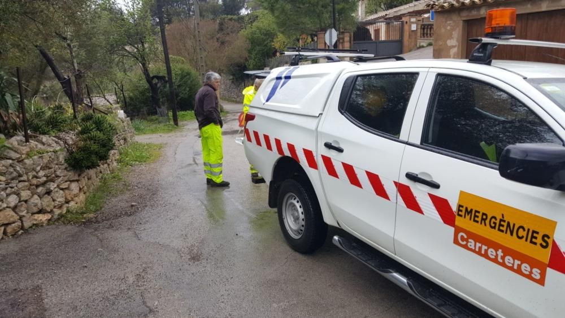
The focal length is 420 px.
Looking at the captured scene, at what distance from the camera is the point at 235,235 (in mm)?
4820

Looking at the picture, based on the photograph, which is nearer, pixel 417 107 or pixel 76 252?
pixel 417 107

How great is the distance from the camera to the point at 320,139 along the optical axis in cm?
358

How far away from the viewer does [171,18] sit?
4347cm

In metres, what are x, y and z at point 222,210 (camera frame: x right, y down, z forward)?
(-0.81, 0.70, 5.73)

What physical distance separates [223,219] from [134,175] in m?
3.27

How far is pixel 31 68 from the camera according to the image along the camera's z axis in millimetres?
17359

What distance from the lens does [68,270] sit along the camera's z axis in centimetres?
404

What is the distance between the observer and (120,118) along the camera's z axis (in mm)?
11000

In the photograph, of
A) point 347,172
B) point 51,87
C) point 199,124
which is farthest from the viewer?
point 51,87

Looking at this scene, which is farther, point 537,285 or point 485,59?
point 485,59

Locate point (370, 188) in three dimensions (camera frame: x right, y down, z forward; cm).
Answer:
(63, 21, 302)

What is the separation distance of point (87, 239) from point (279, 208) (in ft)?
7.31

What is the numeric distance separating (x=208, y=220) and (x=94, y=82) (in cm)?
1756

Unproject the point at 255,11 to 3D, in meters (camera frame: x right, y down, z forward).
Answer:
(-3.06, -16.52, 47.25)

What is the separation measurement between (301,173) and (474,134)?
1.93 meters

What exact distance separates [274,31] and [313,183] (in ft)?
109

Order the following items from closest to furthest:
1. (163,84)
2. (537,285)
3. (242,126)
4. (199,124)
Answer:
(537,285) → (199,124) → (242,126) → (163,84)

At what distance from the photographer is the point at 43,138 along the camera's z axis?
18.8 ft

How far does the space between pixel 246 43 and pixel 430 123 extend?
35218 mm

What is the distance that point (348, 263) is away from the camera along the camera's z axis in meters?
4.00

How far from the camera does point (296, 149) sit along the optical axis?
389 cm

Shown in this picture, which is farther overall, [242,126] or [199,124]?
[242,126]
